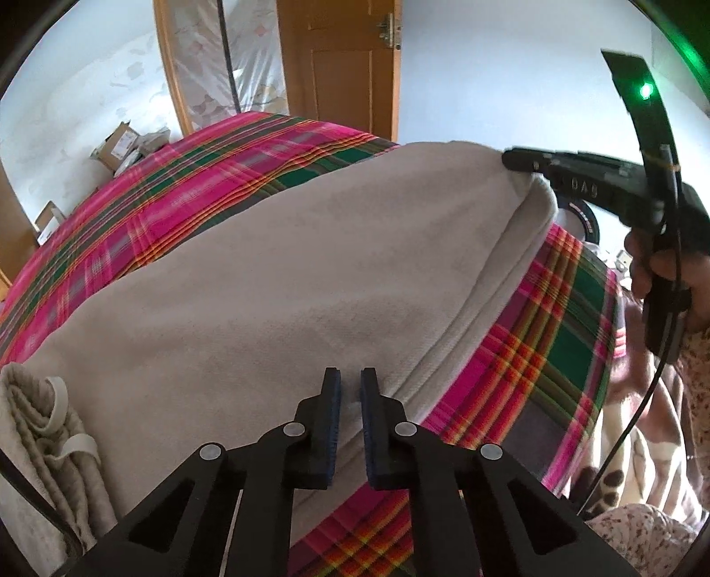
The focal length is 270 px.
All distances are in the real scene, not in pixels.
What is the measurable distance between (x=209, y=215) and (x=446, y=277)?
0.222m

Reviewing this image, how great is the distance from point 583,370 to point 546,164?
140 millimetres

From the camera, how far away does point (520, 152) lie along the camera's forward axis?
0.498 ft

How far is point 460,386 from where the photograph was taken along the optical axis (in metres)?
0.134

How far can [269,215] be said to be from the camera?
17.6 cm

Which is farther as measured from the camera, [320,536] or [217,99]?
[217,99]

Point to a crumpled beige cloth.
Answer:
(40, 426)

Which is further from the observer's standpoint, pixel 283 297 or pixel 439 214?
pixel 439 214

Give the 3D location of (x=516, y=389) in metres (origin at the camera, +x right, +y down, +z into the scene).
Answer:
(0.092, 0.048, 0.130)

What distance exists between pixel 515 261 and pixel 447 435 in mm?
125

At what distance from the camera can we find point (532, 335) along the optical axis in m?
0.148

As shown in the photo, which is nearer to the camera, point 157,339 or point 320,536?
point 320,536

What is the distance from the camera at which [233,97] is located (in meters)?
1.288

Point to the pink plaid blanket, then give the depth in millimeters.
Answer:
(187, 178), 294 millimeters

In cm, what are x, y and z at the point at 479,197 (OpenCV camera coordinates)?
(9.2, -7.8, 17.4)

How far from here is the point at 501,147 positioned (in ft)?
3.358

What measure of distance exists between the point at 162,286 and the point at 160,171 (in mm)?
341

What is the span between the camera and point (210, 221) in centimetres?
22.6

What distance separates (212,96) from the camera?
117.0 cm
